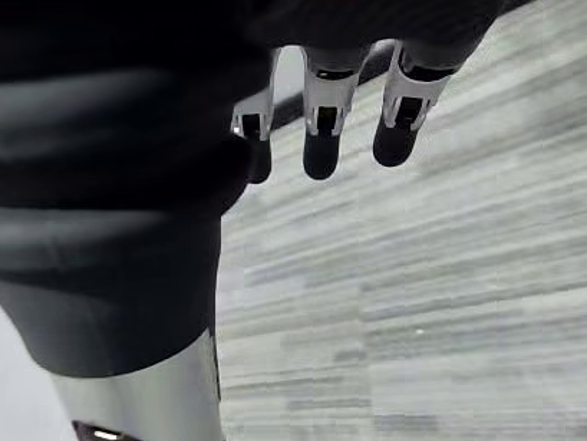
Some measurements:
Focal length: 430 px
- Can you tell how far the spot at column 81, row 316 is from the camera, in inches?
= 2.3
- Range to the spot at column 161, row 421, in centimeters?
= 7.1
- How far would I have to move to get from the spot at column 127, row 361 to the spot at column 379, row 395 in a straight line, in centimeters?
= 66.4
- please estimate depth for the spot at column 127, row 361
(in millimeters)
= 64
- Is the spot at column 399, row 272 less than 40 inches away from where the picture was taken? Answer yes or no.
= Yes
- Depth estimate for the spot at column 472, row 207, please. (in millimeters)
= 692
